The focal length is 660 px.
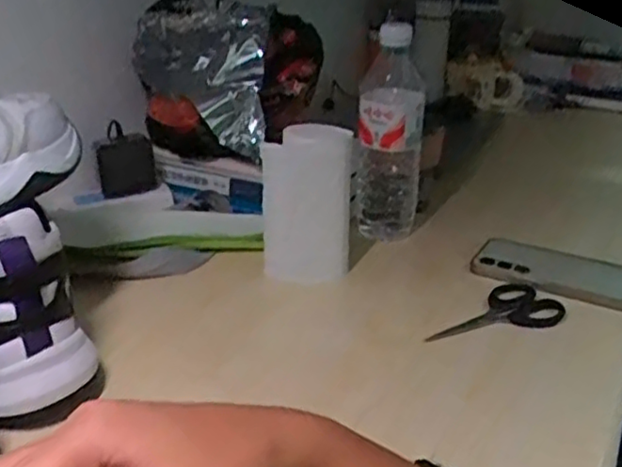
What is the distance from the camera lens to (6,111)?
1.484 feet

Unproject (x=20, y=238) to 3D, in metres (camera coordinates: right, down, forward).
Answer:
(-0.180, 0.003, 0.410)

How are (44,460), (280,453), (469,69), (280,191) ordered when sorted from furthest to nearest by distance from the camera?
1. (469,69)
2. (280,191)
3. (280,453)
4. (44,460)

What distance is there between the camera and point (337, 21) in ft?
4.14

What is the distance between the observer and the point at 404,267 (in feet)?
2.16

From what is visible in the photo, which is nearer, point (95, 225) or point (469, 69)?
point (95, 225)

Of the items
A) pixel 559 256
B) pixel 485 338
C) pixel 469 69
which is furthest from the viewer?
pixel 469 69

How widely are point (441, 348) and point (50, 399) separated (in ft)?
0.99

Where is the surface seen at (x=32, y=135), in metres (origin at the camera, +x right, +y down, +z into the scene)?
(-0.192, -0.068, 0.457)

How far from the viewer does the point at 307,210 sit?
60.7 centimetres

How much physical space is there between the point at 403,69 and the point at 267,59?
19.1cm

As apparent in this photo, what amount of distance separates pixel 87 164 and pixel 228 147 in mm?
159

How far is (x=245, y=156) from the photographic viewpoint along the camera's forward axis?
767mm

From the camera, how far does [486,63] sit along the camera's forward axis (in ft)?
4.23

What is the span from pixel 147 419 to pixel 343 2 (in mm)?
1136

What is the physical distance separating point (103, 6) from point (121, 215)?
223 mm

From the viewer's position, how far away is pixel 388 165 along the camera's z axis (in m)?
0.70

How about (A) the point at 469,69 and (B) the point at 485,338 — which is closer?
(B) the point at 485,338

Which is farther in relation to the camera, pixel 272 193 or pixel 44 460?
pixel 272 193

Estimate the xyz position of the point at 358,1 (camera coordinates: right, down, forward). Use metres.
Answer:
(0.089, -0.432, 1.233)

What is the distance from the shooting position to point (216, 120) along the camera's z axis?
789 mm

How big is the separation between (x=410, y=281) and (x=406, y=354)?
0.313ft

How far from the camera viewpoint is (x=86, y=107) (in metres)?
0.74
